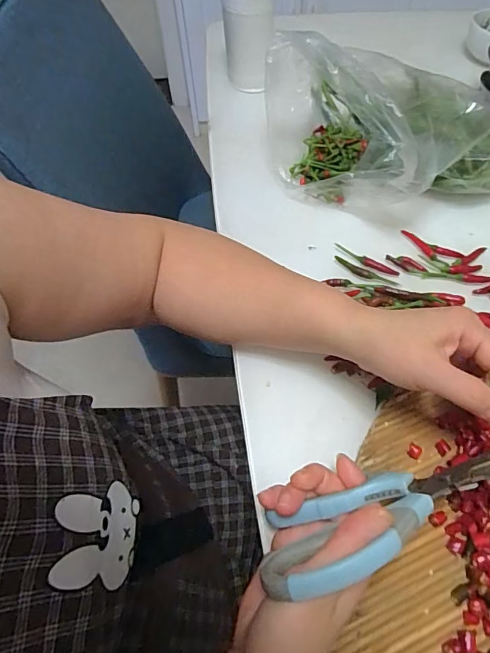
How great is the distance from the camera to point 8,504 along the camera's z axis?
0.265m

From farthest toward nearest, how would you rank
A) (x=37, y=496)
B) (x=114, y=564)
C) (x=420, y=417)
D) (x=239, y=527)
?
(x=239, y=527), (x=420, y=417), (x=114, y=564), (x=37, y=496)

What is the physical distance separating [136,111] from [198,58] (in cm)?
107.1

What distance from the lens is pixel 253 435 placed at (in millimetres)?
373

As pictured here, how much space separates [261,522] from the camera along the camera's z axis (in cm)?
33.8

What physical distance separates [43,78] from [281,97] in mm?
272

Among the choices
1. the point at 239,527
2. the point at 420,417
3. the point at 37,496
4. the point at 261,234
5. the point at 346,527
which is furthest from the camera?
the point at 239,527

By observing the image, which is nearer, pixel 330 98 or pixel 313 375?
pixel 313 375

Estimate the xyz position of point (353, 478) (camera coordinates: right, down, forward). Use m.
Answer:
(0.078, 0.104, 0.311)

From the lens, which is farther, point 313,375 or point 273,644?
point 313,375

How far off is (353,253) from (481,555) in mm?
291

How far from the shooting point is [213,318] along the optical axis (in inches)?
14.99

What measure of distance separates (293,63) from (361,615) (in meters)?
0.512

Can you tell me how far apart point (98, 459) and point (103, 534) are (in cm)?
4.8

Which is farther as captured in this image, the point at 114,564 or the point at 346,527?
the point at 114,564

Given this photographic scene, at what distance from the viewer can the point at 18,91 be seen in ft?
1.622

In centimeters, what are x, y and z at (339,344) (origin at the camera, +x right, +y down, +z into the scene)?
(7.2, 1.2, 32.7)

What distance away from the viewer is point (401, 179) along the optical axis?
0.417m

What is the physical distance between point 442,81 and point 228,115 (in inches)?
11.02

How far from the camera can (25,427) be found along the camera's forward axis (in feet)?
0.958

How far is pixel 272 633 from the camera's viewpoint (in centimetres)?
23.9

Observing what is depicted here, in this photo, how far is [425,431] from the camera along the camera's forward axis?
349mm

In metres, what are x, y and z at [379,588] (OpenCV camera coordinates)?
(0.091, 0.171, 0.299)
